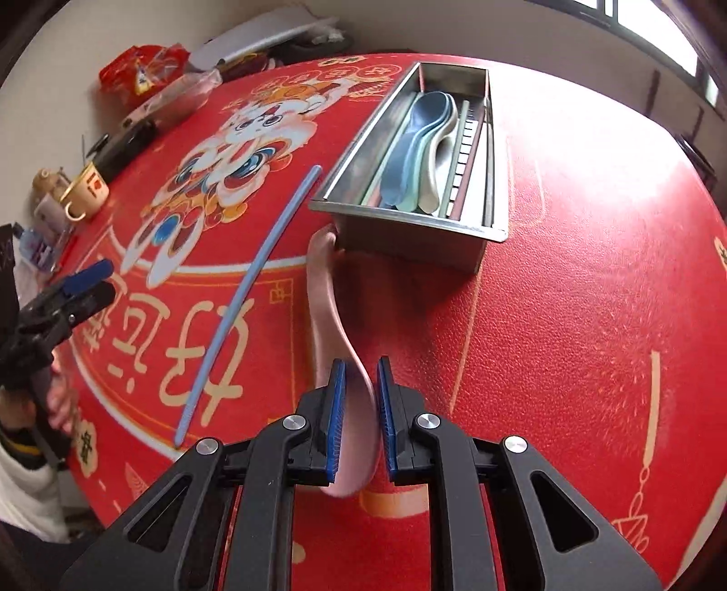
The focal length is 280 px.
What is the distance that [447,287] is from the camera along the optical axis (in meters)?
0.147

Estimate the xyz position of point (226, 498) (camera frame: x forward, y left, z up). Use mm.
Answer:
(56, 36, -53)

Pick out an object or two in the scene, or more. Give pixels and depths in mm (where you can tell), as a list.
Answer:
- pink spoon (323, 291): 148 mm
- mug (87, 196)
- steel tray (409, 218): 120 mm
- single blue chopstick (247, 283): 169 mm

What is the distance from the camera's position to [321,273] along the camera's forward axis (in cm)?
15.3

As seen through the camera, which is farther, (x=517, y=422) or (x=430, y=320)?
(x=430, y=320)

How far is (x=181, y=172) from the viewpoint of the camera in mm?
288

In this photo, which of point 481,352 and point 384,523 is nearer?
point 384,523

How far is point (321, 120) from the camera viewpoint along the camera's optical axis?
26.5cm

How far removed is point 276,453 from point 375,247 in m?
0.122

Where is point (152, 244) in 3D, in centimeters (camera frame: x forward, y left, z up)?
(22.5, 20.9, 5.9)

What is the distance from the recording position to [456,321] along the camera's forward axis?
0.137m

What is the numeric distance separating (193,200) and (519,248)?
0.293 m

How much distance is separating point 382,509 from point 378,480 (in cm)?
1.5

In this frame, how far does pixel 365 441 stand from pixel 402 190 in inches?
5.47

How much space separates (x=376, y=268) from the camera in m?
0.160

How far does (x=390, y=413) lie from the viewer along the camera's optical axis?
84mm

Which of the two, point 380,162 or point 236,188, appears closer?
point 380,162

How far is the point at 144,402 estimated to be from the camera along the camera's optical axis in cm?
14.6
